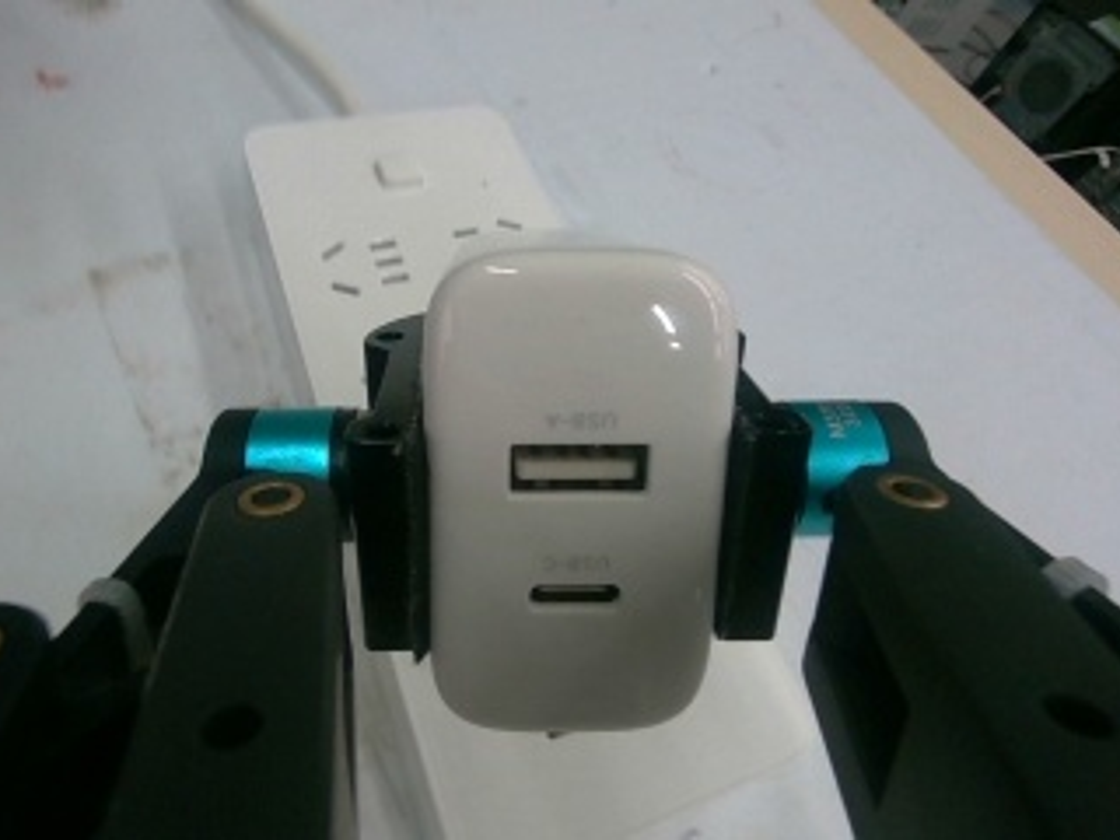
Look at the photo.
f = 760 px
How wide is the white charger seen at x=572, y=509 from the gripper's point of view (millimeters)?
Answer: 34mm.
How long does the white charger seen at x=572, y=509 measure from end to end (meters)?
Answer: 0.060m.
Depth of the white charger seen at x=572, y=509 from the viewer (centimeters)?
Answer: 9.0cm.
